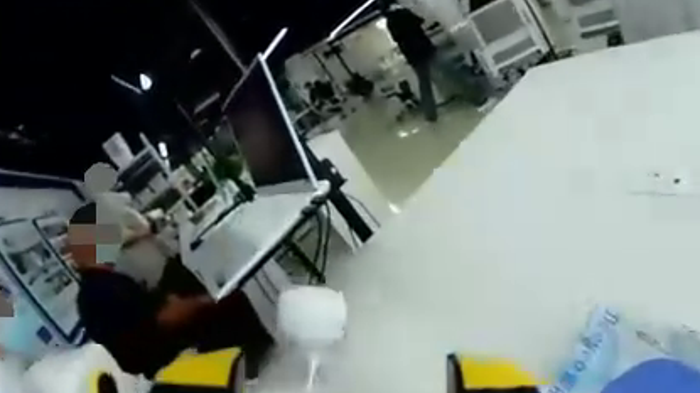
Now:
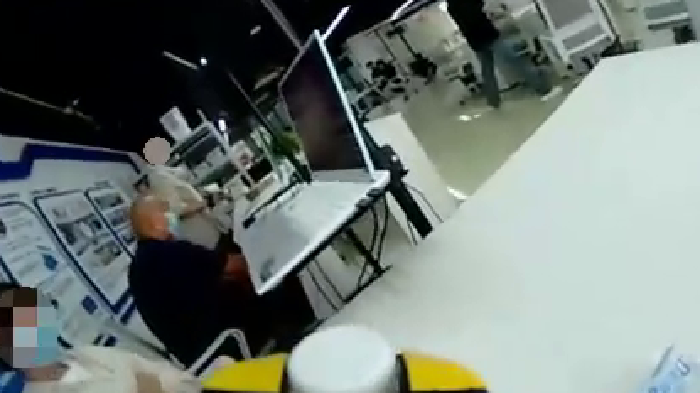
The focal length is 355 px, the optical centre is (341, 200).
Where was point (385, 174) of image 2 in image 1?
[326, 183]
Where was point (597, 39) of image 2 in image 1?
[528, 52]
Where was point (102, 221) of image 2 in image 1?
[50, 250]
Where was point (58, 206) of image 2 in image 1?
[7, 235]
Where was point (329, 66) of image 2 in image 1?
[272, 86]
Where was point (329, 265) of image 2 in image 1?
[276, 276]
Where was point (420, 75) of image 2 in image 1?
[357, 93]
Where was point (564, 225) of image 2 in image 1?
[492, 216]
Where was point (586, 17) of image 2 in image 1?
[517, 31]
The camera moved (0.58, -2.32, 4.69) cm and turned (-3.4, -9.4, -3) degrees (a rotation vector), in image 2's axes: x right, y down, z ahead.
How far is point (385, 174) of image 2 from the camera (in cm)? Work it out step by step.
Match in image 1: (326, 183)
Lens distortion: small
Without the rotation = (326, 183) rotated by (3.4, 9.4, 3) degrees = (386, 162)
Disparity in y = 162 - 174 = -12 px
Pixels from centre = 162 - 200 = -38 px
Depth = (focal length * move down - pixels from centre * move ahead) / disparity = (355 * (-2.32) - (-38) * 4.69) / (-12) = (-823.6 - (-178.22)) / (-12) = -645.38 / (-12) = 53.8 cm
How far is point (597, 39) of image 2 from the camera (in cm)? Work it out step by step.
Match in image 1: (528, 52)
Lens distortion: too large to triangulate
Estimated depth: about 197.7 cm
